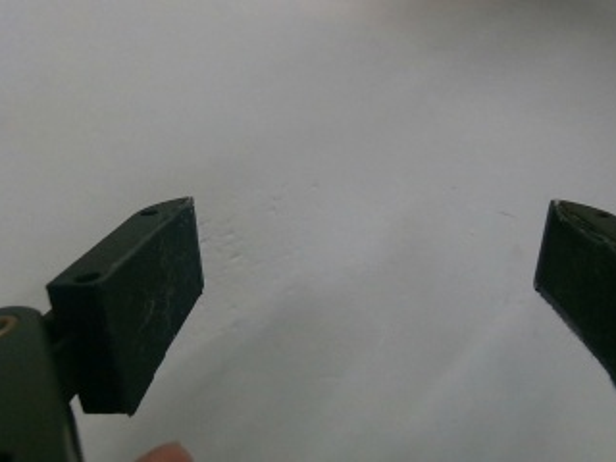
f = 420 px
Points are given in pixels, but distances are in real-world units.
The Euclidean distance from point <420, 43> to point <389, 181> measures 9.4 centimetres.
The Euclidean distance from point <68, 31> to point <37, 412> measures 19.7 centimetres.
The Euclidean distance from point <104, 436> to point <447, 185> measures 14.4 centimetres.
The camera is separated from point <389, 181> by 16.7 centimetres.
The distance from the camera to point <68, 31> comes out to 19.7 centimetres.
Point <104, 436> and point <337, 131> differ in depth, and the closer of them is point <104, 436>.
Depth comparison of point <447, 185> and point <420, 43>: the farther is point <420, 43>.
The distance between the lens and point <37, 412> is 5.3 centimetres.
